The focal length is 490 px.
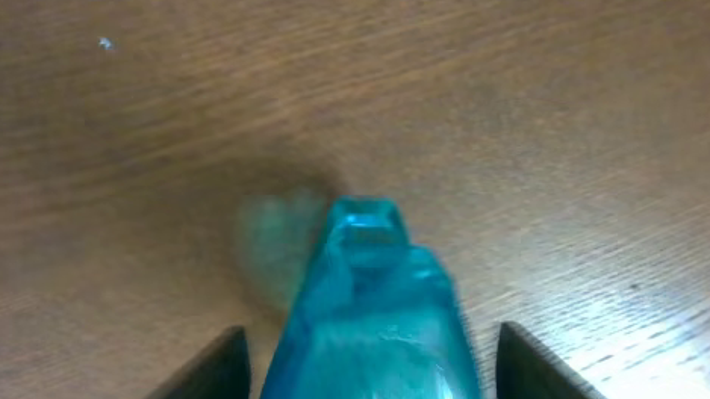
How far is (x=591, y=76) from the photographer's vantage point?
237 mm

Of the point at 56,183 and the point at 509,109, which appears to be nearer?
the point at 56,183

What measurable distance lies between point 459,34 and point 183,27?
124mm

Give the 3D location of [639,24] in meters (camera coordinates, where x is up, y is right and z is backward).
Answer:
(0.090, 0.147, -0.241)

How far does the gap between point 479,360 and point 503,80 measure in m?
0.133

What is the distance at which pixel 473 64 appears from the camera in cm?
22.8

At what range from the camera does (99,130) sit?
206mm

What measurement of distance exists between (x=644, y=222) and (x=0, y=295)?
290mm

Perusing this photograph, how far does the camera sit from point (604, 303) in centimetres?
23.8

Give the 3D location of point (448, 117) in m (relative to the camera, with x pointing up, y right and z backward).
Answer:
(0.039, 0.044, -0.227)

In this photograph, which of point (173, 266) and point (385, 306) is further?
point (173, 266)

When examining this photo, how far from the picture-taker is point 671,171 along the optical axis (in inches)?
9.58

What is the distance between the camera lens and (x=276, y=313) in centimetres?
21.6

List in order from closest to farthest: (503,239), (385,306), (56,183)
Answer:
(385,306) → (56,183) → (503,239)

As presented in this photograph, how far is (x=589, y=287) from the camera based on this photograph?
23.7 cm

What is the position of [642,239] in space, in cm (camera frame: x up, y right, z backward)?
(-2.0, 14.5, -24.1)

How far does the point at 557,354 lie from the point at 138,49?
235mm

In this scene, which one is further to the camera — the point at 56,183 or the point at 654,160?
the point at 654,160

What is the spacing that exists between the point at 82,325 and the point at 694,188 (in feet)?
0.967

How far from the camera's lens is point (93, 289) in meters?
0.206

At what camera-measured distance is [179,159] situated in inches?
8.28

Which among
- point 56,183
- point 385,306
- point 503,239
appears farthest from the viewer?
point 503,239

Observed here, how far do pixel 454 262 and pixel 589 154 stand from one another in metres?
0.087
